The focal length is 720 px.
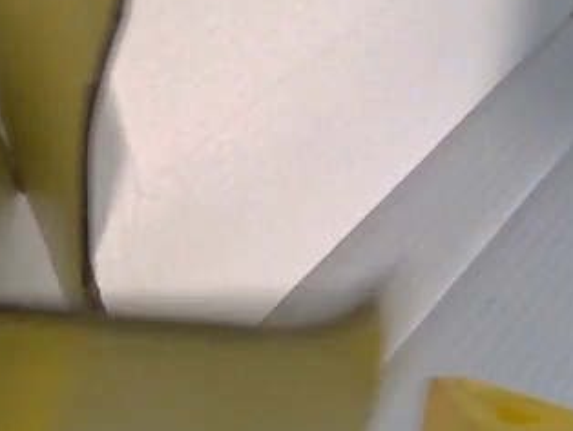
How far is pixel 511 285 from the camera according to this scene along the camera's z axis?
0.688ft

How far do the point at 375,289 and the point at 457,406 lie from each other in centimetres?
11.0

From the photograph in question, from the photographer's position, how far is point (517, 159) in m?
0.22

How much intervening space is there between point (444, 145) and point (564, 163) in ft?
0.14

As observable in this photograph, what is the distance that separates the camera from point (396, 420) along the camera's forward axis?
0.19 metres

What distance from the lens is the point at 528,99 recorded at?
230 millimetres

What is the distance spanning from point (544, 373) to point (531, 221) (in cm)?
4.3

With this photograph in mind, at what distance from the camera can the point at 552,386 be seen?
0.20 m

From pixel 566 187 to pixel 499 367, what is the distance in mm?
62

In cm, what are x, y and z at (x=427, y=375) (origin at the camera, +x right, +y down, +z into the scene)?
(3.6, 4.1, 19.4)

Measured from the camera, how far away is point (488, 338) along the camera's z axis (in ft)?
0.67

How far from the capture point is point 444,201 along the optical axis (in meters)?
0.21

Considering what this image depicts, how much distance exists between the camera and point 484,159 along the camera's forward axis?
0.22 meters

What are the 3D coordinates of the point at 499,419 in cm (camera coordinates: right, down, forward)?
(2.3, 2.2, 8.2)

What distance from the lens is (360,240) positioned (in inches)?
7.81

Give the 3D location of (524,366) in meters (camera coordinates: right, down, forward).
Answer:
(0.064, 0.040, 0.204)
